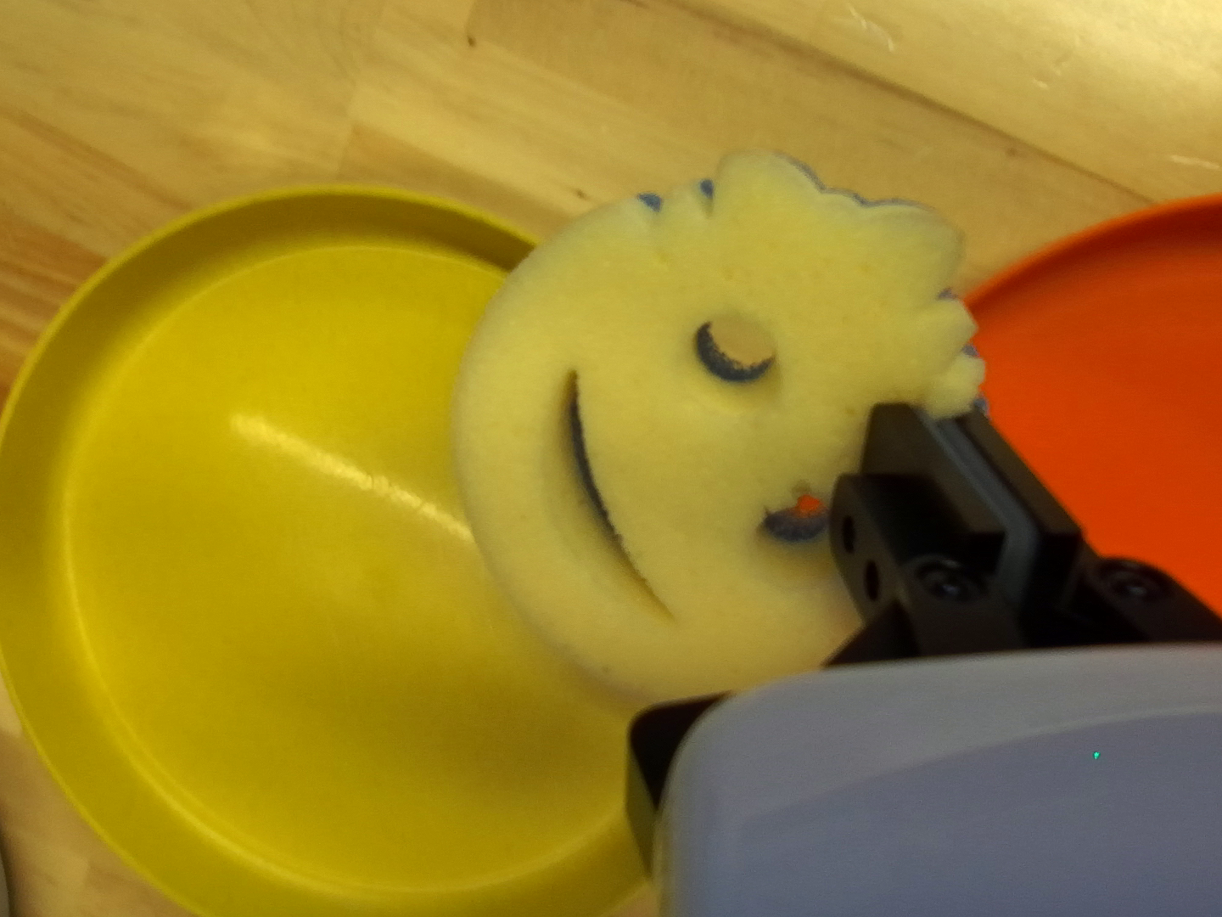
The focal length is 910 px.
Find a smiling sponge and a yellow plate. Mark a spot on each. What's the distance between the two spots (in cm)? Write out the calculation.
Smiling sponge: pixel (647, 459), depth: about 16.6 cm
Yellow plate: pixel (240, 560), depth: about 30.3 cm
Gap across the image: about 12.6 cm
Depth gap = 30.3 - 16.6 = 13.7 cm
Distance = sqrt(gap across the image^2 + depth gap^2) = sqrt(12.6^2 + 13.7^2) = 18.6 cm
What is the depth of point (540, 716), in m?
0.30
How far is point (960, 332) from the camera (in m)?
0.14
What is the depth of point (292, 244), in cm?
27.7
